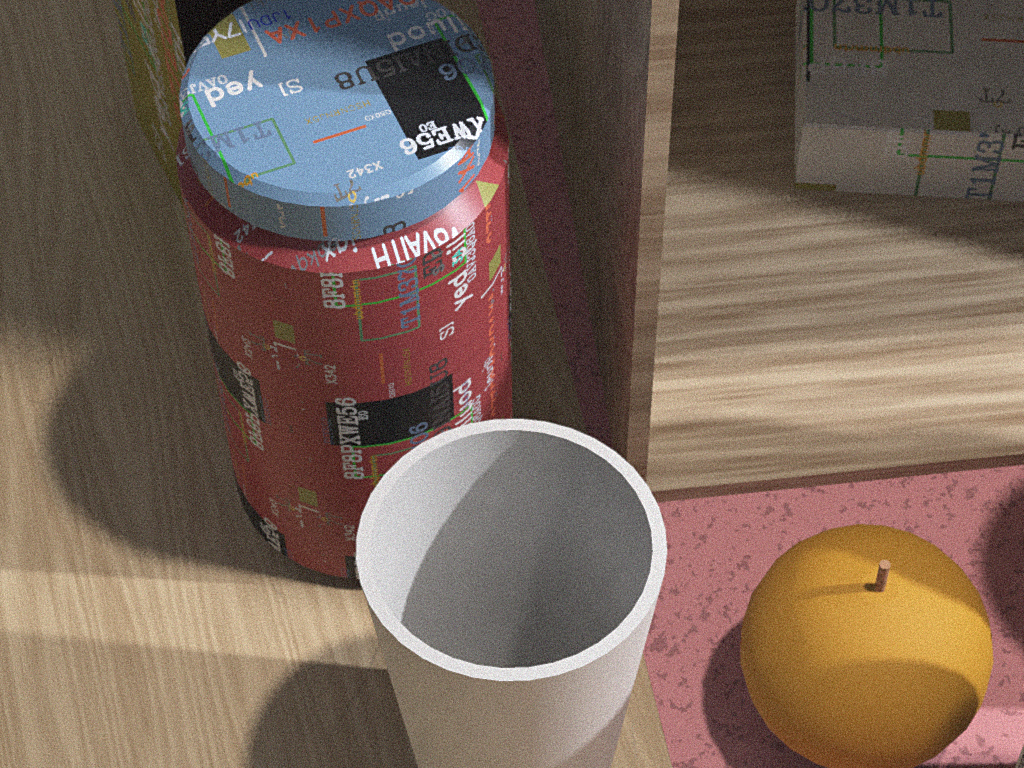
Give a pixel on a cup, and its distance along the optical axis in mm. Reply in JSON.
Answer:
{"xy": [512, 592], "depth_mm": 536}

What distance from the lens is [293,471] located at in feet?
1.797

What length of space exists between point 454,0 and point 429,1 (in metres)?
0.218

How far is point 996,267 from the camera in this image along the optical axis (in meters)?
0.642

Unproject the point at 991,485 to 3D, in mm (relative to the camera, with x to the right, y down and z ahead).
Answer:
(128, 27, 603)

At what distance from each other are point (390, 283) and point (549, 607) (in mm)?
97

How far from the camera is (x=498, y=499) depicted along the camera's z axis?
51.0 centimetres

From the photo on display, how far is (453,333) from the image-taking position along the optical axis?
513 mm

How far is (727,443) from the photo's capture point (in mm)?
606

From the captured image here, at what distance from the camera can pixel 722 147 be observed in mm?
670

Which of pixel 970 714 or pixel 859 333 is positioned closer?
pixel 970 714

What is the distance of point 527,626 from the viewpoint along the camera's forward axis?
21.47 inches

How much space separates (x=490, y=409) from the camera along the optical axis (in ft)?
1.812

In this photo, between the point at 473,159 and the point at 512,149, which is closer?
the point at 473,159

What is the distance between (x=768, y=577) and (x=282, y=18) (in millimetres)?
174

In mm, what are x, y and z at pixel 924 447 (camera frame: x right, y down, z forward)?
(111, 17, 604)

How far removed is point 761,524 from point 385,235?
0.163 m
